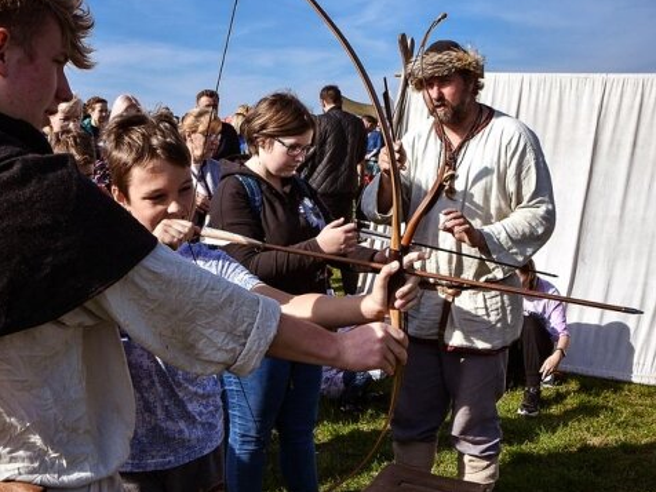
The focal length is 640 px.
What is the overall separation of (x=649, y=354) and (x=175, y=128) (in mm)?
4846

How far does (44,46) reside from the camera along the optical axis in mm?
1064

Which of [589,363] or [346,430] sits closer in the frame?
[346,430]

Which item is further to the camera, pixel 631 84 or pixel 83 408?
pixel 631 84

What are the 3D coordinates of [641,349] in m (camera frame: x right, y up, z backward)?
(2.60, -0.86, -5.40)

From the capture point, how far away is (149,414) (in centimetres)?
164

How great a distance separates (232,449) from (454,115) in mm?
1682

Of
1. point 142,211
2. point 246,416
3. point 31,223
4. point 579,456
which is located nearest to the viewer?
point 31,223

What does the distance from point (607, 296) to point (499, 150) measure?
3.51 m

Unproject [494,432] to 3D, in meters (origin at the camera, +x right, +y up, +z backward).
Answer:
(0.73, -0.82, -2.85)

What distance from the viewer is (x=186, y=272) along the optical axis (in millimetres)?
1000

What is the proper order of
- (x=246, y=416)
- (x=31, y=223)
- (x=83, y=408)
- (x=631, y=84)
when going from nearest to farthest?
1. (x=31, y=223)
2. (x=83, y=408)
3. (x=246, y=416)
4. (x=631, y=84)

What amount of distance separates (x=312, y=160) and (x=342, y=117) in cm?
53

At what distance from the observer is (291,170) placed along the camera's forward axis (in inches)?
105

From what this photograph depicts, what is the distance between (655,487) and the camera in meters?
3.57

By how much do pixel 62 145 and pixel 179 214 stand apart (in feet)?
3.85

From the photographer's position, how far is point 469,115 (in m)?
2.75

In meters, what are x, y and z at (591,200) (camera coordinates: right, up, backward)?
(2.28, 0.39, -5.61)

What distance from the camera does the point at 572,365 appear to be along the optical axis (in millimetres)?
5560

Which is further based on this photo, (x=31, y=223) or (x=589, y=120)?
(x=589, y=120)

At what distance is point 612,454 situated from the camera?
398 centimetres

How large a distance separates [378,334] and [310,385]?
156cm

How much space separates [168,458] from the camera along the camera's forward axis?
1.62 m
